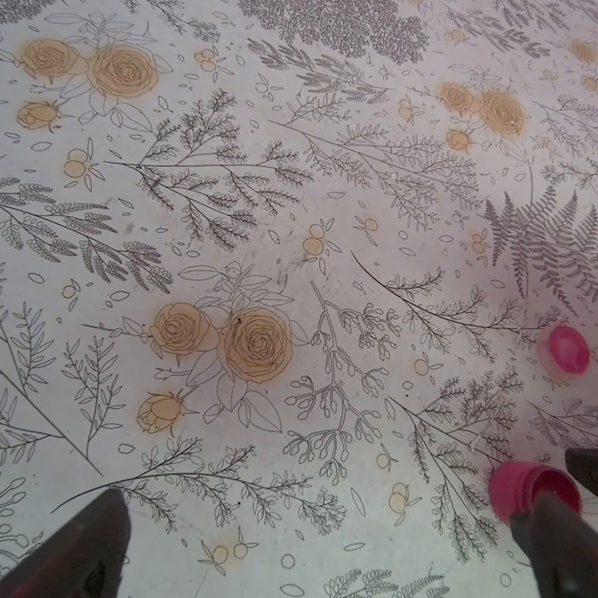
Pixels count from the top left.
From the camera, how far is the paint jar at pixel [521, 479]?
approximately 0.203 m
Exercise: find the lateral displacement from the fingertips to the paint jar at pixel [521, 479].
right by 0.093 m
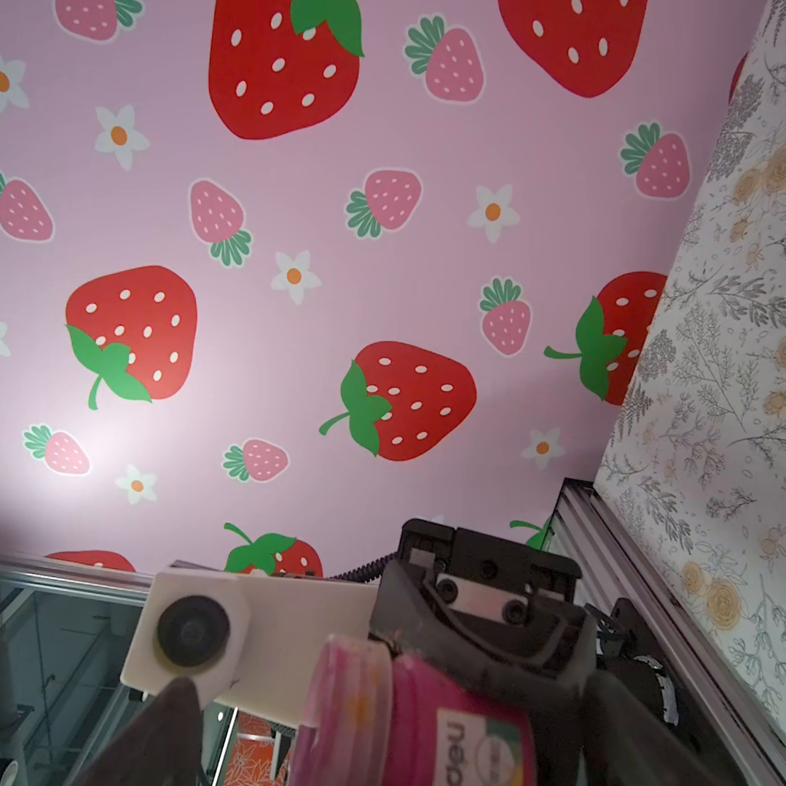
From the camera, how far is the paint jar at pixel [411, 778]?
approximately 0.074 m
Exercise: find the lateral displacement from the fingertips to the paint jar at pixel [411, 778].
right by 0.003 m
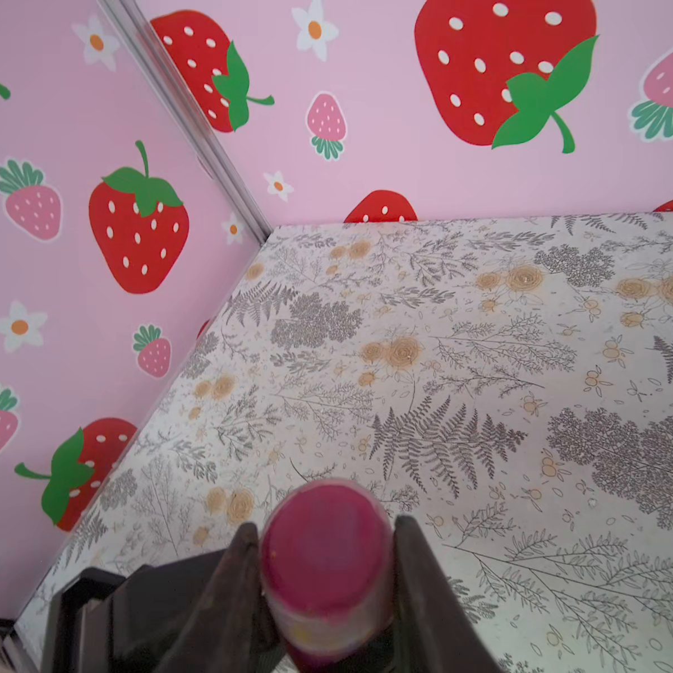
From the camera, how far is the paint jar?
approximately 0.086 m
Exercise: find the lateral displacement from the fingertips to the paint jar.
right by 0.006 m
